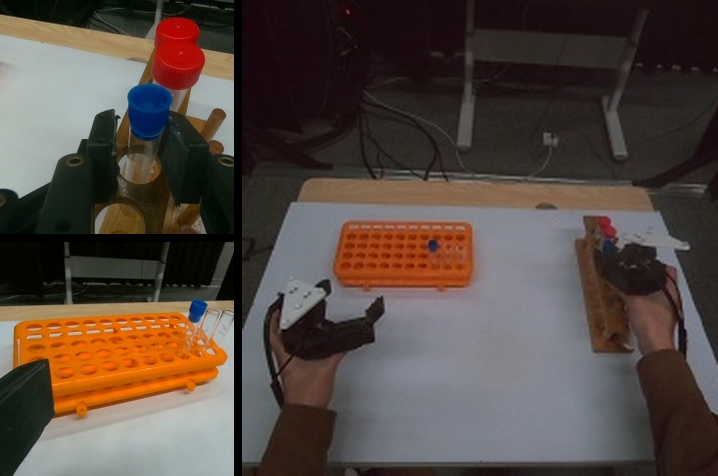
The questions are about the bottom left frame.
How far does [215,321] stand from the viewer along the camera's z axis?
0.23 m

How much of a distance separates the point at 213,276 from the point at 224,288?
126.3cm

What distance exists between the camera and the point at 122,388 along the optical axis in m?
0.23

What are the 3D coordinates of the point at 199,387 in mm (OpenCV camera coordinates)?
(112, 39, 281)

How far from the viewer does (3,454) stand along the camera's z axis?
2.53 inches

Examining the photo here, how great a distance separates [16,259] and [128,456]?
5.636 feet

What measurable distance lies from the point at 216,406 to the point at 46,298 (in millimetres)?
1854

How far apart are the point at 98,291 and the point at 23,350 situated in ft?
6.41

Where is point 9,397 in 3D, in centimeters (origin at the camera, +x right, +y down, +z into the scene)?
(-3.2, 1.1, 6.7)

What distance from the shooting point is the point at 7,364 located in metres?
0.28

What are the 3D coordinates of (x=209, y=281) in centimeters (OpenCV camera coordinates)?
(112.8, -93.7, 250.7)

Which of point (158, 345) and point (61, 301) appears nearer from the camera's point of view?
point (158, 345)

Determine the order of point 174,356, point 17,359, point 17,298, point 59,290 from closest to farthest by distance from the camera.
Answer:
1. point 17,359
2. point 174,356
3. point 17,298
4. point 59,290

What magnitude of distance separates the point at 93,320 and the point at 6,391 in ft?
0.78

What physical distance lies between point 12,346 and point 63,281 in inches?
77.87

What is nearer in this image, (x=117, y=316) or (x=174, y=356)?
(x=174, y=356)

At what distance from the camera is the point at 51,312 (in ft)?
1.44

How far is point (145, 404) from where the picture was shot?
0.25 m

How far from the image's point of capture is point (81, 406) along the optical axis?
218 millimetres

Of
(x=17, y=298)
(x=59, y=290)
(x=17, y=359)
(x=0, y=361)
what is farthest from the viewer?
(x=59, y=290)

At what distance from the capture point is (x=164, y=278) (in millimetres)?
2307

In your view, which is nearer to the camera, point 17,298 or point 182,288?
point 17,298

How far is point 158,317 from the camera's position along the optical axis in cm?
32.7
